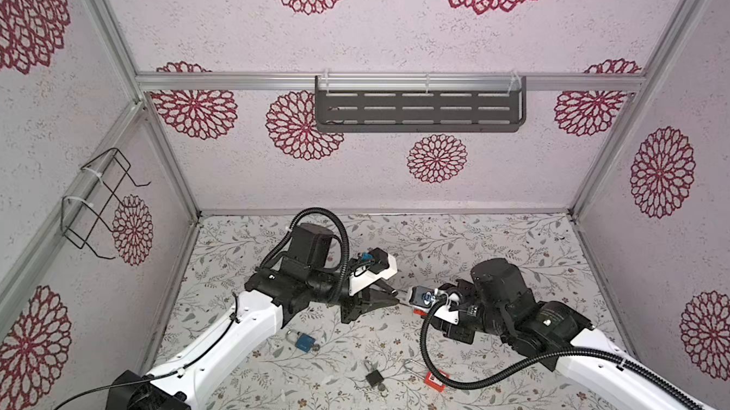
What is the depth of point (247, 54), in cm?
90.6
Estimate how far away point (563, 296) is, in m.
1.052
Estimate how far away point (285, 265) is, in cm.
63.6
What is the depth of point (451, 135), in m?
1.089
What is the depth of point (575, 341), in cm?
51.5
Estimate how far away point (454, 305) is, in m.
0.642
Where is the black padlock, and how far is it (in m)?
(375, 377), 0.907 m
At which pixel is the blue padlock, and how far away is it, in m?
(305, 342), 0.957 m
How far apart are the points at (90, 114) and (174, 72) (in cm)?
21.2
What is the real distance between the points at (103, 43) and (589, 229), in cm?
135.2
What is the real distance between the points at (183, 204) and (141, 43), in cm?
45.6
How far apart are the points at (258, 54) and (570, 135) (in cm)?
82.0
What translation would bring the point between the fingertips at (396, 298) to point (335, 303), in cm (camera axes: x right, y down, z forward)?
-10.7, 0.1, -6.0
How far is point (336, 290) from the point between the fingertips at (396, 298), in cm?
12.8
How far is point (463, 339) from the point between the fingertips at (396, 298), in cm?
14.0
